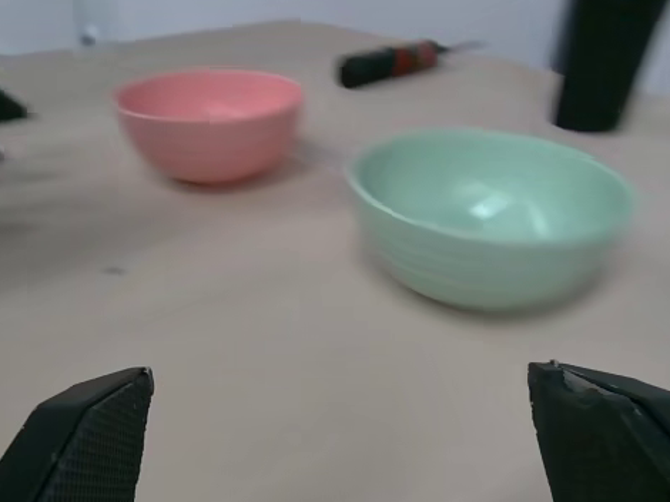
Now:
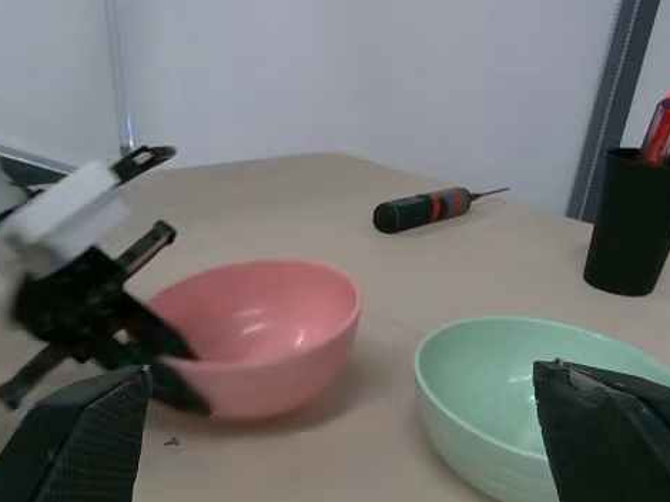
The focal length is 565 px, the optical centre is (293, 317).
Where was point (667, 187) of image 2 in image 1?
[636, 6]
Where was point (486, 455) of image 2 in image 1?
[418, 247]
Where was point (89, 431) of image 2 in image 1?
on the gripper
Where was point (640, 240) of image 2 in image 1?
[606, 70]
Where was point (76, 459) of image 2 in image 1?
on the gripper
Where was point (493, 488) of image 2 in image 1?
[429, 286]
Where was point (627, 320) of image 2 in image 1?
[589, 153]
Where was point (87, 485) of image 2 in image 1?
on the gripper
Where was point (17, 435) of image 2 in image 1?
on the gripper
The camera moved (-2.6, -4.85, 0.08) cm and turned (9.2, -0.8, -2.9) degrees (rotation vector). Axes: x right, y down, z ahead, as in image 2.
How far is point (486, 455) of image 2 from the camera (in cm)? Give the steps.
In image 1: (418, 247)
Lens distortion: small
Without the rotation = (418, 247) rotated by (-9.2, 0.8, 2.9) degrees = (427, 345)
Disparity in y = 345 - 455 = -110 px
Pixels from centre = 345 - 317 = 28 px
Depth = (focal length * move down - pixels from centre * move ahead) / disparity = (565 * (-4.85) - 28 * 0.08) / (-110) = (-2740.25 - 2.24) / (-110) = -2742.49 / (-110) = 24.9 cm
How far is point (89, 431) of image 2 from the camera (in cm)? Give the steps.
In image 1: it moves with the camera, so can't triangulate
Depth by eye: about 7.3 cm
